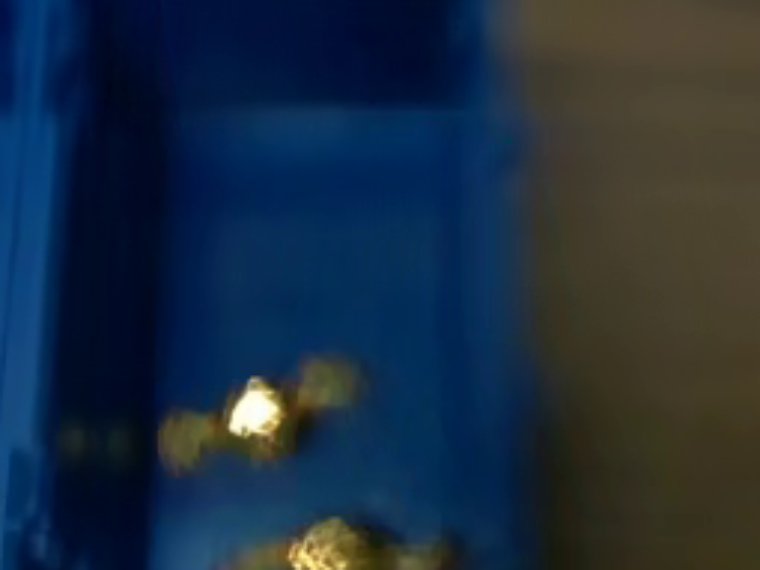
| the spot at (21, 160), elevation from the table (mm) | 78 |
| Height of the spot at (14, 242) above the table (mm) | 78 |
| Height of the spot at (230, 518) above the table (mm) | 0 |
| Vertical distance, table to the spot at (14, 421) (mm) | 79 |
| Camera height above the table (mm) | 258 |
